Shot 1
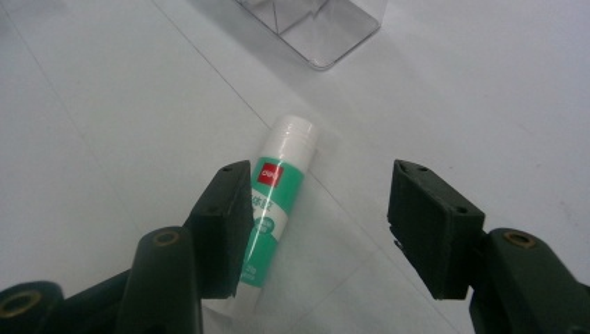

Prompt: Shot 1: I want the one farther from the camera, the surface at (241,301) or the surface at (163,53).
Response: The surface at (163,53)

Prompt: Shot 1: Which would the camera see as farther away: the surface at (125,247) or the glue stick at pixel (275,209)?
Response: The surface at (125,247)

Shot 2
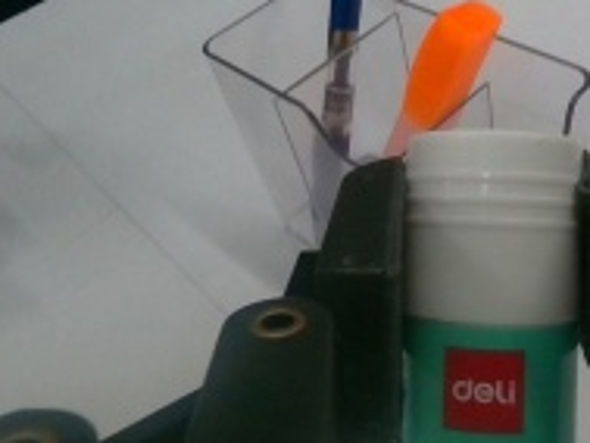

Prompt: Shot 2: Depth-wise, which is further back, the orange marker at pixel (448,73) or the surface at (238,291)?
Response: The surface at (238,291)

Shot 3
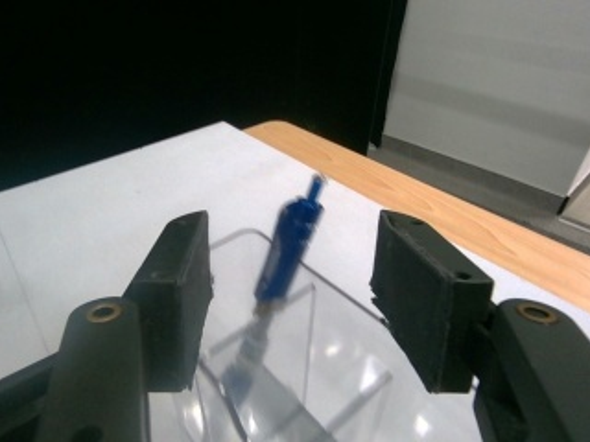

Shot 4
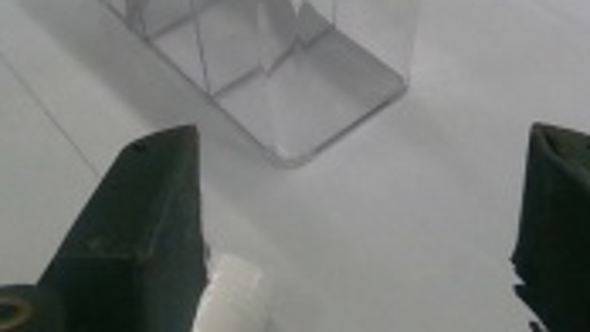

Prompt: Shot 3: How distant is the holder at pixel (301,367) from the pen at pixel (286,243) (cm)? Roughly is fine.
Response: 8 centimeters

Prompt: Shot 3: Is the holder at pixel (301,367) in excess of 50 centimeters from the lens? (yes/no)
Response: No

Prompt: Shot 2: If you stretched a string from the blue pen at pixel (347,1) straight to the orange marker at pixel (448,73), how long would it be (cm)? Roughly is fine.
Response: 5 centimeters

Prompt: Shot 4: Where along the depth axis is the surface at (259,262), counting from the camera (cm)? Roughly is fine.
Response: 22 centimeters

